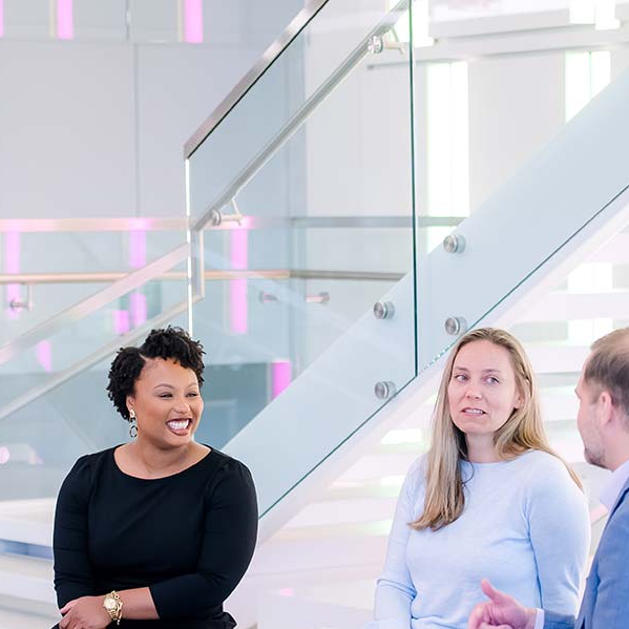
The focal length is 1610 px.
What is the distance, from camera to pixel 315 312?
15.4ft

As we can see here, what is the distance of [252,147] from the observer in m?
4.89

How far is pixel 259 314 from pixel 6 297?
263 centimetres

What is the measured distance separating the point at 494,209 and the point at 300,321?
752mm

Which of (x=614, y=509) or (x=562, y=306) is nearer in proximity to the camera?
(x=614, y=509)

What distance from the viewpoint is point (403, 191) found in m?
4.44

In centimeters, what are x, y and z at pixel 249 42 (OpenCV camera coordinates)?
(-35, -147, 876)

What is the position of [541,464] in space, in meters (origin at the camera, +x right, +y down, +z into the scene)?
(0.45, 0.30, 3.20)

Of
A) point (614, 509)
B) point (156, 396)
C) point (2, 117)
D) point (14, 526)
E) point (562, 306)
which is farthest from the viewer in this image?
point (2, 117)

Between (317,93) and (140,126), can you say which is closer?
(317,93)

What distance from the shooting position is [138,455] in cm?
374

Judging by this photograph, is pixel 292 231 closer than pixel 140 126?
Yes

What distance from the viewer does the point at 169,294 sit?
6205 mm

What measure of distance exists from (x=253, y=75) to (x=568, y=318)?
1.23 metres

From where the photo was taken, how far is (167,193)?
28.1 feet

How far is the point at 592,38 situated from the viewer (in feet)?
13.9

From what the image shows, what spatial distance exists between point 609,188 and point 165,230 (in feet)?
14.0

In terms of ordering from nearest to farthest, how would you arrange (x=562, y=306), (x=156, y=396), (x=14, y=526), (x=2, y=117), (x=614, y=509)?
(x=614, y=509)
(x=156, y=396)
(x=562, y=306)
(x=14, y=526)
(x=2, y=117)

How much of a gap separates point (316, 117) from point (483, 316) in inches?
37.9

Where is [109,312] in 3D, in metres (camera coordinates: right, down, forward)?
(-0.74, -0.01, 5.83)

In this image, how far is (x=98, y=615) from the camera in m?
3.49

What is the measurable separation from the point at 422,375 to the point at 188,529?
3.31ft

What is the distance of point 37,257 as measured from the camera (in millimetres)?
7165
